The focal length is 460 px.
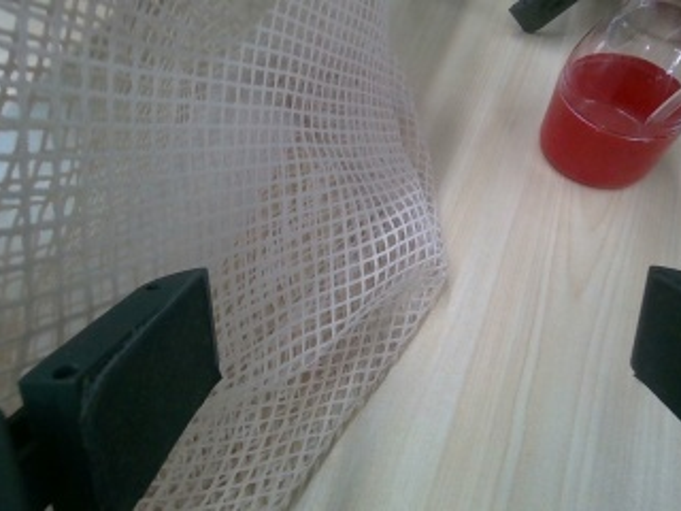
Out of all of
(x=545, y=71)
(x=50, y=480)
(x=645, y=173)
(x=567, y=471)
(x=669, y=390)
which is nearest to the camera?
(x=50, y=480)

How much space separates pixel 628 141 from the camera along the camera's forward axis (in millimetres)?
202

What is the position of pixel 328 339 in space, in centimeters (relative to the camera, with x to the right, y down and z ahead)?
(-0.4, 3.4, 18.8)

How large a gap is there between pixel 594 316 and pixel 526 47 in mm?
194

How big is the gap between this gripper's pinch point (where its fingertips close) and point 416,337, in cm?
9.2

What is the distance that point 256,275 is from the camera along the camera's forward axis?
20.9 cm

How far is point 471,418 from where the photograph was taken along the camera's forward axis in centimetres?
17.8

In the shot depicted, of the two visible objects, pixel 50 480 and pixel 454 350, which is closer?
pixel 50 480

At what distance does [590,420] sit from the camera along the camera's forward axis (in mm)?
175

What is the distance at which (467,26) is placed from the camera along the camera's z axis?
311 millimetres

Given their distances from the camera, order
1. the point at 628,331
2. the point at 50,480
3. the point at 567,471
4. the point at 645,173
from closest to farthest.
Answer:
the point at 50,480, the point at 567,471, the point at 628,331, the point at 645,173

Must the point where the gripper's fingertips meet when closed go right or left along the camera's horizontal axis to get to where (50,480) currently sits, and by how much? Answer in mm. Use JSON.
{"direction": "left", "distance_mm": 56}

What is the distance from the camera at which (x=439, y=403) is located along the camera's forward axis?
18.2 cm

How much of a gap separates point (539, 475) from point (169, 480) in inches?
5.32

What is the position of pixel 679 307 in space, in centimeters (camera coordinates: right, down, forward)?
(6.1, 0.9, 7.8)

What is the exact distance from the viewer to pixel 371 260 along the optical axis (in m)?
0.202

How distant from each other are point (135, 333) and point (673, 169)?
0.279m

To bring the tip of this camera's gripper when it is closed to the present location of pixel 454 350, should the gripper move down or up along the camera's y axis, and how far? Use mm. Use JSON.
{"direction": "down", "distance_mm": 34}

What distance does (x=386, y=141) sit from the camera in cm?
24.1

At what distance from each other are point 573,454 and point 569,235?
0.103 m

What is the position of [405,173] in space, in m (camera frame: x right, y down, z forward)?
(0.033, -0.041, 0.232)

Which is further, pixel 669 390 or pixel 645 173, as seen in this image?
pixel 645 173

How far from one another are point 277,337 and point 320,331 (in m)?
0.018

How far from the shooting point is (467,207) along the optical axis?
0.231m

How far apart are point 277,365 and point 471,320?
0.085 m

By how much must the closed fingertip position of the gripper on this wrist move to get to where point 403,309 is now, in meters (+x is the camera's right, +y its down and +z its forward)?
(0.008, 0.017, 0.086)
